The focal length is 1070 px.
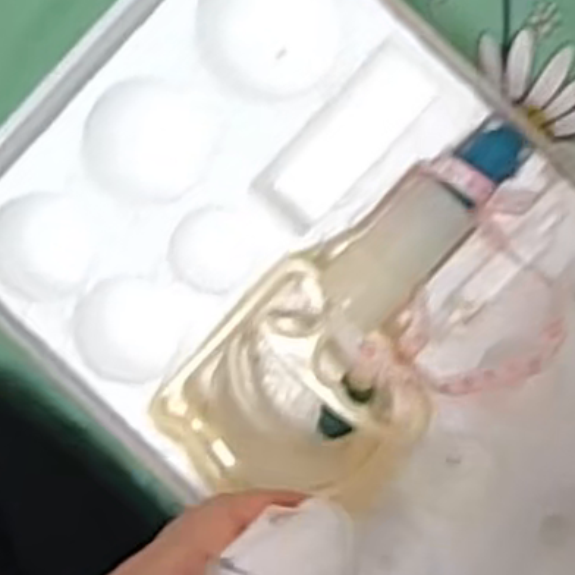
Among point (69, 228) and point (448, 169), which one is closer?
point (448, 169)

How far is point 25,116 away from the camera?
1.561 ft

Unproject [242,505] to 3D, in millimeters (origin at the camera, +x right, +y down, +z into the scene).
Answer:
(-16, 79, 389)

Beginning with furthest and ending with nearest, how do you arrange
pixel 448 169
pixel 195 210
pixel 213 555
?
pixel 195 210 > pixel 448 169 > pixel 213 555

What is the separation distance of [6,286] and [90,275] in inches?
1.50

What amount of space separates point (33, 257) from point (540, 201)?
22.6 centimetres

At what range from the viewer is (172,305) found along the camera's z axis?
0.480 meters

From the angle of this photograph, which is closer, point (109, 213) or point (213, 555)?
point (213, 555)

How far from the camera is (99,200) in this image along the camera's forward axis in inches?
19.15

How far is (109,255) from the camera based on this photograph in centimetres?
48.5

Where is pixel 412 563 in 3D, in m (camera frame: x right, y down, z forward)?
(0.058, 0.129, 0.493)

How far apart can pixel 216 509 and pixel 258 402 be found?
134 mm

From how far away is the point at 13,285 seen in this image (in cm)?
49.0

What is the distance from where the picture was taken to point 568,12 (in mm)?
501

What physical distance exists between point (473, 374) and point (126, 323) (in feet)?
0.512

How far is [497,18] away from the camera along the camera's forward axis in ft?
1.661

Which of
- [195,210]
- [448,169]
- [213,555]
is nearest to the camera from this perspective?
[213,555]

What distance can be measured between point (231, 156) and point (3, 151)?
0.322 ft

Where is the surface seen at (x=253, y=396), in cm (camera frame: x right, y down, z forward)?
(-1.6, 5.2, 51.3)

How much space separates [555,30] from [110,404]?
0.889 feet

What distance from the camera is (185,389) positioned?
48.4cm

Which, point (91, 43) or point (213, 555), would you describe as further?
point (91, 43)

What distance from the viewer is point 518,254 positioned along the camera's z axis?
47.1 cm
